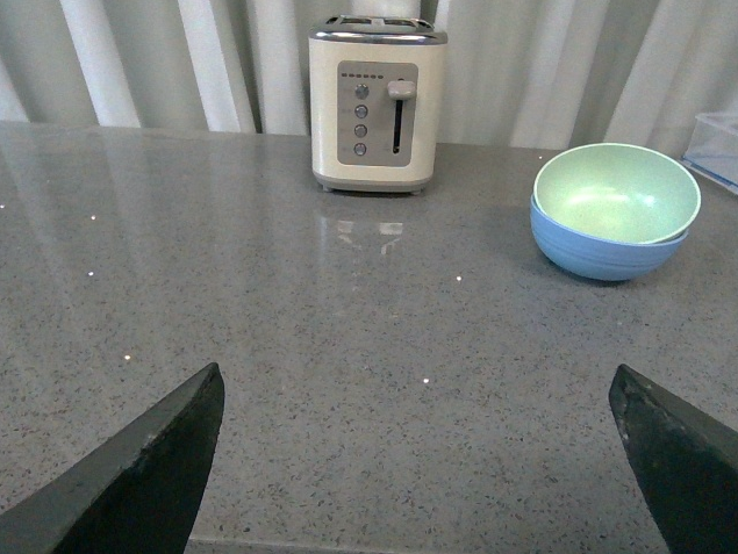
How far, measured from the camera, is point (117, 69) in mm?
758

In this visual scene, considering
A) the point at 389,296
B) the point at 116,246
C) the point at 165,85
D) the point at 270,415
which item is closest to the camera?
the point at 270,415

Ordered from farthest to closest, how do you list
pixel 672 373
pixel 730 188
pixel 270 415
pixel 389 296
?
pixel 730 188
pixel 389 296
pixel 672 373
pixel 270 415

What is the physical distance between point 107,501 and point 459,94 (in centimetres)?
78.5

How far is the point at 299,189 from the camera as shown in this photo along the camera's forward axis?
1.970ft

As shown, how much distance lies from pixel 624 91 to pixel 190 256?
702 millimetres

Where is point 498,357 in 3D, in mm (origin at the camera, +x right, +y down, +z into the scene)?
(93, 58, 333)

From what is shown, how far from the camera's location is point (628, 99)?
0.73 metres

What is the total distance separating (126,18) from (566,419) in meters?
0.83

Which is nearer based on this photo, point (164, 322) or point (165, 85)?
point (164, 322)

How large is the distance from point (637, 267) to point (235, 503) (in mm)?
354

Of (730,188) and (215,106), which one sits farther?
(215,106)

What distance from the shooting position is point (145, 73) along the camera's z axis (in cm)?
78.1

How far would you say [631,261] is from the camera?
1.248 feet

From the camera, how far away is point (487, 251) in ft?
1.55

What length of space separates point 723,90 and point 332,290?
0.74 meters

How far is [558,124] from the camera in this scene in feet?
2.51

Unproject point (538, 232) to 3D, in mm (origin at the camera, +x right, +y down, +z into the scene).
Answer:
(157, -41, 429)

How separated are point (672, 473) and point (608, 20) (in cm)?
79.6

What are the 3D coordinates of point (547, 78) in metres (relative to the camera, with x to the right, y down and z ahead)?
(0.278, -0.308, 0.719)

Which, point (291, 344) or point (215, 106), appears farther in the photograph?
point (215, 106)

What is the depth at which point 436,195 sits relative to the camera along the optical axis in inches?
23.62

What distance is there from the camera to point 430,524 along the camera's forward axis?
22.5cm
